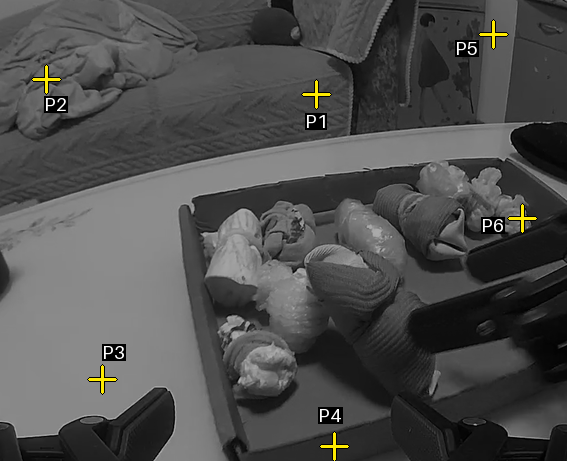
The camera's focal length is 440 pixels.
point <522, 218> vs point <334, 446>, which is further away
point <522, 218>
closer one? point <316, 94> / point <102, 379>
point <102, 379>
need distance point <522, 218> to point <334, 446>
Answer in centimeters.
27.2
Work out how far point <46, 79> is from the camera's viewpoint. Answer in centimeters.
105.3
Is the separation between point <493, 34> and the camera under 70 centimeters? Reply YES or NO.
NO
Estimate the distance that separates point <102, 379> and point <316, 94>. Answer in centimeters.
107.8
